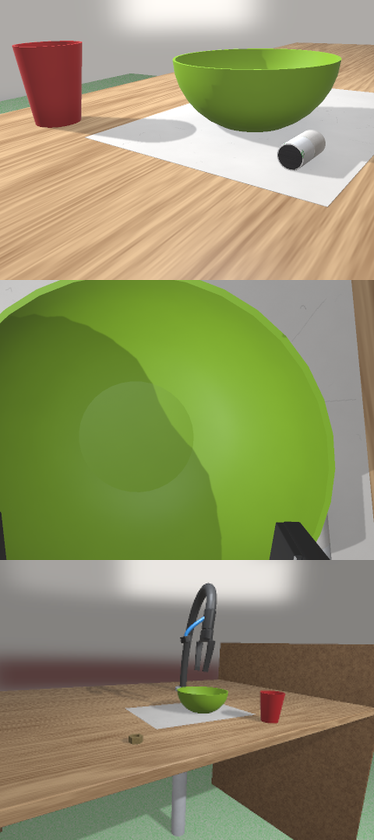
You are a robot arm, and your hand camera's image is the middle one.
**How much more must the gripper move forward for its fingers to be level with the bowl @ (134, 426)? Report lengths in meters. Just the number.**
0.152

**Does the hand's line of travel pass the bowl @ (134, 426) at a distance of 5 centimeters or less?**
yep

